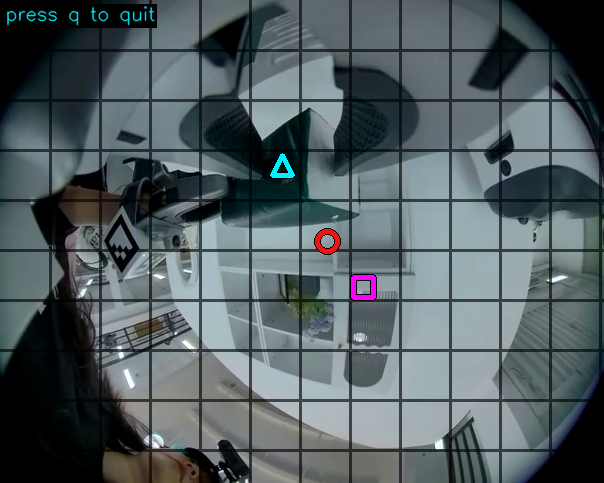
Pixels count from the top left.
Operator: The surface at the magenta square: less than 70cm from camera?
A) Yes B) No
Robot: A
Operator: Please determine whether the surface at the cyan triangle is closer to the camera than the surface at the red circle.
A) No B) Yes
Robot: B
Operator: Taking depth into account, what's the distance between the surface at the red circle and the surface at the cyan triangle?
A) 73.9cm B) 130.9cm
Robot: A
